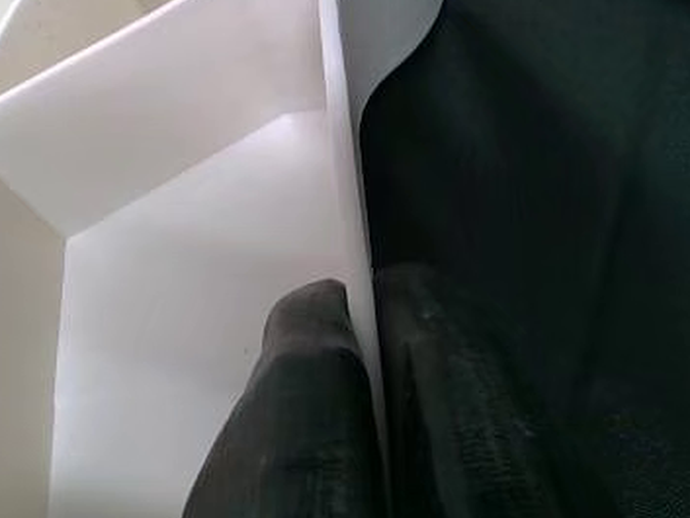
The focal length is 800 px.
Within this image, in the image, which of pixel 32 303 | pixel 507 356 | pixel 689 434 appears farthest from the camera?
pixel 32 303

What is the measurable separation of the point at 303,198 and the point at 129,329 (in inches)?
1.47

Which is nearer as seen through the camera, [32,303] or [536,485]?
[536,485]

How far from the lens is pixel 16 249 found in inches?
5.26

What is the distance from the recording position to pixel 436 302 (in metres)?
0.08

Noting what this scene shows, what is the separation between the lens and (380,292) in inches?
3.42

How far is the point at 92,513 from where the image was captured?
118 millimetres

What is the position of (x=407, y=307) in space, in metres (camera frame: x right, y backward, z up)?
(0.006, -0.081, -0.005)

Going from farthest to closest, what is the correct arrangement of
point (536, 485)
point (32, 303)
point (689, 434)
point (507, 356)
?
point (32, 303)
point (689, 434)
point (507, 356)
point (536, 485)

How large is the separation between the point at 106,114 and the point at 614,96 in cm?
8.2

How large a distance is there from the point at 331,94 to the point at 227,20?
2.2 centimetres

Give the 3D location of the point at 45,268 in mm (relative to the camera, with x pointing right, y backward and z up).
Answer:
(-54, -140, -2)

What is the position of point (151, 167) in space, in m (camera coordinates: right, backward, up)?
(-0.035, -0.142, 0.017)

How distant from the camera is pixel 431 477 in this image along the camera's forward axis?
0.06 m

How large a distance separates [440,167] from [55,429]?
7.6 cm

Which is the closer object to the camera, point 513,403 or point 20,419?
point 513,403

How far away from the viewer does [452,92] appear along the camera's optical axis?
0.432ft

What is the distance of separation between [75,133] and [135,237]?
0.86 inches

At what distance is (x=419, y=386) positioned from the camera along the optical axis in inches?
2.73

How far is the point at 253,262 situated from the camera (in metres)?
0.13

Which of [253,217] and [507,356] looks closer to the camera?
[507,356]

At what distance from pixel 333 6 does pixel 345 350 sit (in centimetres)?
5.7

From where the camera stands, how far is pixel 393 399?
72 mm
